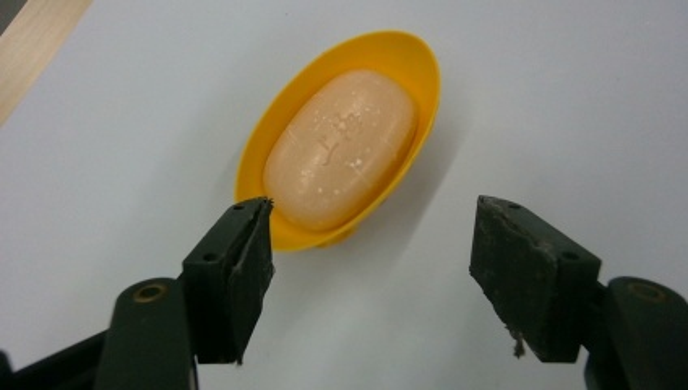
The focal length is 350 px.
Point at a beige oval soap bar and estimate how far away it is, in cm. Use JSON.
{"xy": [338, 155], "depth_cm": 18.1}
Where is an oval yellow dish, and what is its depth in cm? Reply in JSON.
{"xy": [393, 52], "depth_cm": 19.4}
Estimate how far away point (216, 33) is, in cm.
26.5
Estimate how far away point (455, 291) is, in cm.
19.7
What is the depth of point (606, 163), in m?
0.204
